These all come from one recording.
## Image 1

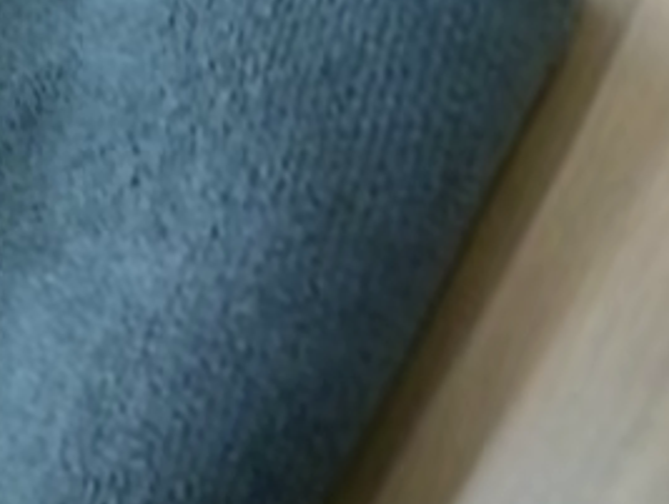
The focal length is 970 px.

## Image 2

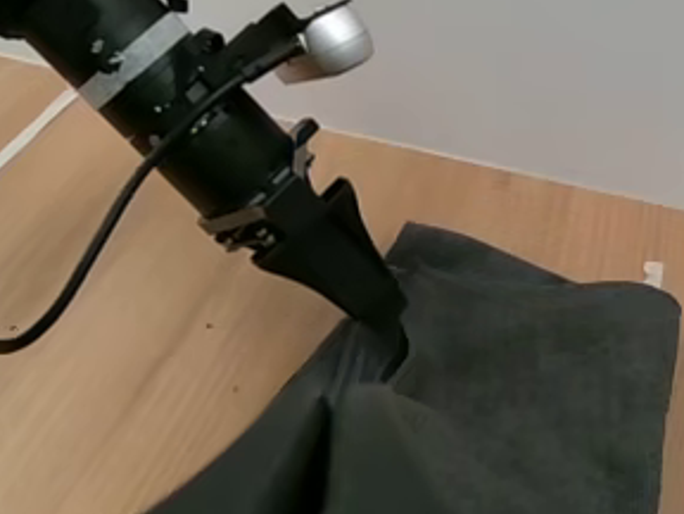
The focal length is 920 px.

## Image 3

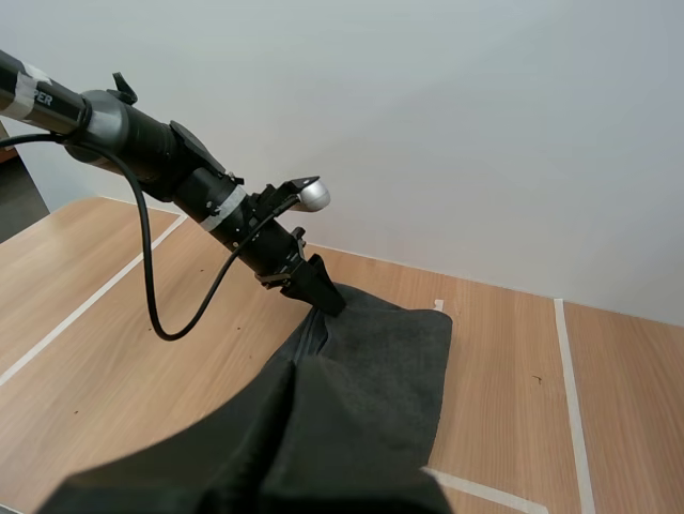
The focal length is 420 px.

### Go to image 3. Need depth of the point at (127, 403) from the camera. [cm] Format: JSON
{"value_cm": 44}

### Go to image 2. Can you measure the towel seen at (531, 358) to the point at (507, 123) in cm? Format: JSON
{"value_cm": 19}

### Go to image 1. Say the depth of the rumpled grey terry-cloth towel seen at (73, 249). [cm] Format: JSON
{"value_cm": 16}

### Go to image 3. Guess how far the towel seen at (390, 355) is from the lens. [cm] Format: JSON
{"value_cm": 48}

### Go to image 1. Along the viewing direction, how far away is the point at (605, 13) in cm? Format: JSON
{"value_cm": 15}

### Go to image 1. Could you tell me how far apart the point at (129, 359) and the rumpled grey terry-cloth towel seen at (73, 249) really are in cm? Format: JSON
{"value_cm": 3}

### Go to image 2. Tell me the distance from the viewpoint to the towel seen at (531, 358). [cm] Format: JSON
{"value_cm": 49}

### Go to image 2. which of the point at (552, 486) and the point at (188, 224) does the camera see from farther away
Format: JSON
{"value": "point at (188, 224)"}

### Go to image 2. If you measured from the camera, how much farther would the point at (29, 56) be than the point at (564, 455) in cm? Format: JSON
{"value_cm": 30}

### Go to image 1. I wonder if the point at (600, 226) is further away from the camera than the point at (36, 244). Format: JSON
{"value": false}

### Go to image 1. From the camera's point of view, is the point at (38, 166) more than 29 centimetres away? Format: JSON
{"value": false}

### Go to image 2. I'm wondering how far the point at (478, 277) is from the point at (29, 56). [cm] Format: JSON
{"value_cm": 43}

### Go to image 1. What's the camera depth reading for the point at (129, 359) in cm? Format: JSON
{"value_cm": 14}

